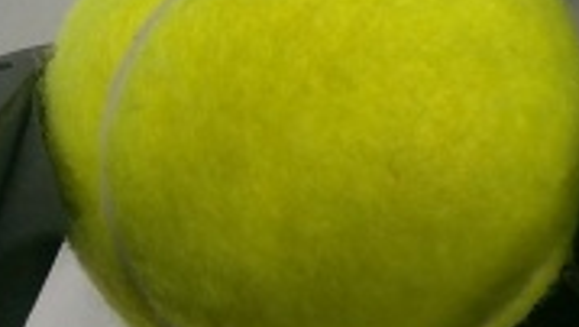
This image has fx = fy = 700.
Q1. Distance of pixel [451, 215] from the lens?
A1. 3.0 in

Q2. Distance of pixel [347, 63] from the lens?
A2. 3.0 in

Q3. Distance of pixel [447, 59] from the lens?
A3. 3.0 in

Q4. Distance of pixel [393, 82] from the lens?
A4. 3.0 in

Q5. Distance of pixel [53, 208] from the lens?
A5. 3.4 in

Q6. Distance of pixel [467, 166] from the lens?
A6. 3.0 in

